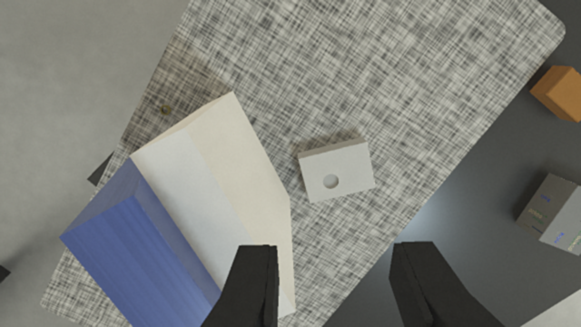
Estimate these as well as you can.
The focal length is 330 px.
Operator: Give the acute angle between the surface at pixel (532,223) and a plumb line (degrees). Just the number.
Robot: 0
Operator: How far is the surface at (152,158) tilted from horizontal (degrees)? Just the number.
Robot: 0
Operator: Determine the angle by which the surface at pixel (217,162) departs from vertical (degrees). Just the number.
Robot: 0
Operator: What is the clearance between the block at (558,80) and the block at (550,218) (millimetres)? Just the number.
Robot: 62
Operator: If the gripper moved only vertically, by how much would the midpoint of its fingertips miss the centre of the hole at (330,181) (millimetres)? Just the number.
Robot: 80
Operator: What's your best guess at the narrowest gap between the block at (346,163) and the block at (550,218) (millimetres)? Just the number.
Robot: 185
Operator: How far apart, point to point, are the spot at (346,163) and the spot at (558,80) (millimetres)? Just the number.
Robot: 216
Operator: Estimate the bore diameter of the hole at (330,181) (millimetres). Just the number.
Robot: 17
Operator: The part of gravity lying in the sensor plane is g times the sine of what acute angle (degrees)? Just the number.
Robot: 19
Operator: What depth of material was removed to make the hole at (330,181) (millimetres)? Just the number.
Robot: 5
